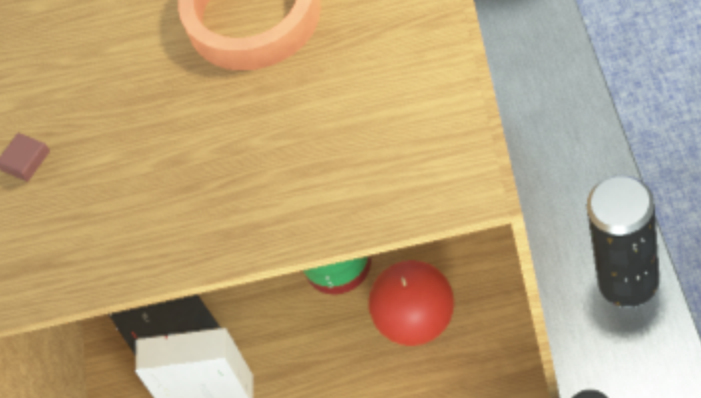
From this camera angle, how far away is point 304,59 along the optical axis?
47.13 inches

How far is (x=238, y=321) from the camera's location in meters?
1.452

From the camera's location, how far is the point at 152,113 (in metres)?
1.198

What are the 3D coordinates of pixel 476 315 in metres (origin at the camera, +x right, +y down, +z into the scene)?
(0.105, 0.097, 1.411)

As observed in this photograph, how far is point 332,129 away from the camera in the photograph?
3.812 feet

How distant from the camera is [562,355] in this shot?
1.385 m

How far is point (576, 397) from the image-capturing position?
4.421ft

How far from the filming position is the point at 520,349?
4.549 ft

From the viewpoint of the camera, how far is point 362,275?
4.727 ft

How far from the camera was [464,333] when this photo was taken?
4.607ft
